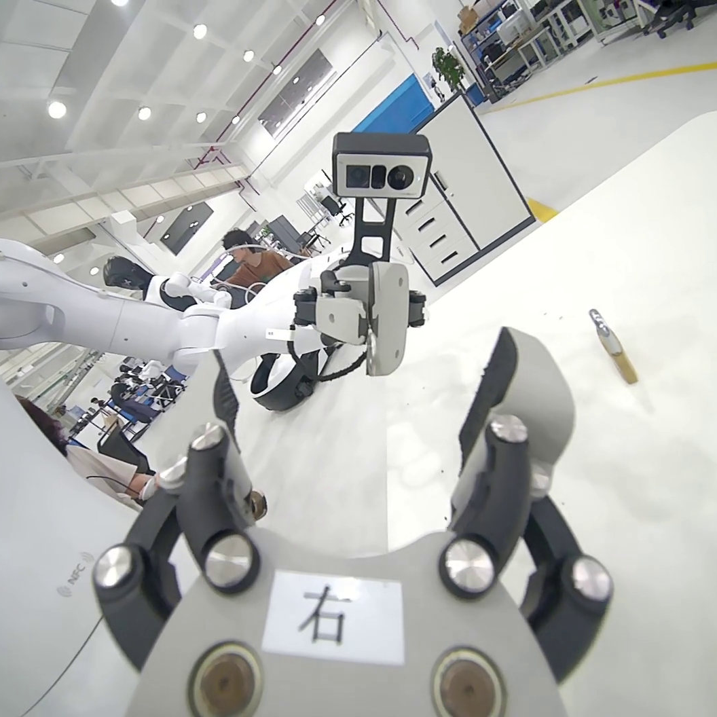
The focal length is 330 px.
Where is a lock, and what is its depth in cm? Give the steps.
Position in the image: (610, 347)
Edge pixels: (591, 309), (635, 384)
Apparent size = √((635 - 591)² + (384 - 309)²) = 87 px
Physical size ≈ 6.9 cm
Depth = focal length × physical size / apparent size = 330 × 6.9 / 87 = 26.2 cm
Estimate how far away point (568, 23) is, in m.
4.30
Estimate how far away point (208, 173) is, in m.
6.02
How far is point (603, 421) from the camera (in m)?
0.25
